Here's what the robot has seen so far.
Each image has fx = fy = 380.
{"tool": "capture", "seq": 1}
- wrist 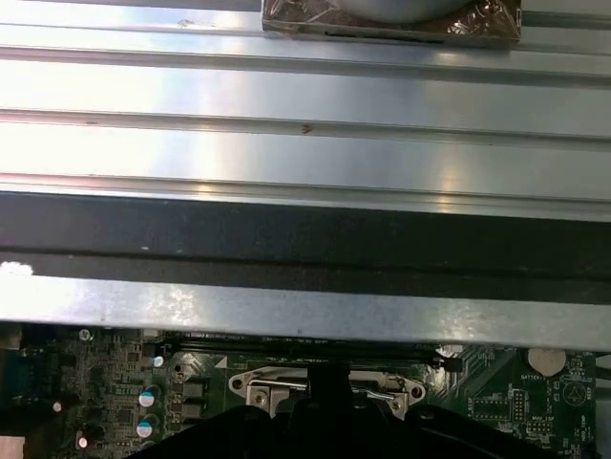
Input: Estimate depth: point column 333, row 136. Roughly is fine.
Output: 9 in
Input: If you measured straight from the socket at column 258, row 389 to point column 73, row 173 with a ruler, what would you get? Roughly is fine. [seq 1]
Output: 7 in
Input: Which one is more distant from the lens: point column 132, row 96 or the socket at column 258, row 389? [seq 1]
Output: point column 132, row 96
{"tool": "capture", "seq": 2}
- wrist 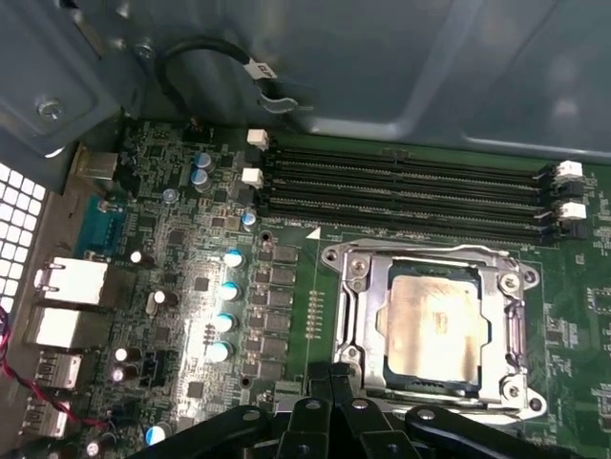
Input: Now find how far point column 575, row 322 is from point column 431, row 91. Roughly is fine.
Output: 5 in
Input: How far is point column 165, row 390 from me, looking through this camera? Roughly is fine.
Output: 6 in
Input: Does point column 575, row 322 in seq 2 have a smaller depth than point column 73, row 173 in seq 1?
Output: yep
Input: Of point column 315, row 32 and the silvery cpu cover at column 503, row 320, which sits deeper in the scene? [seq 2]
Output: the silvery cpu cover at column 503, row 320
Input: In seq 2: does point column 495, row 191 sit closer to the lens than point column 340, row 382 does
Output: nope
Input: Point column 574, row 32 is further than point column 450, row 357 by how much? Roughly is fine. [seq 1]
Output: 2 in
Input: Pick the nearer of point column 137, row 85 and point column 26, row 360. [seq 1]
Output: point column 26, row 360
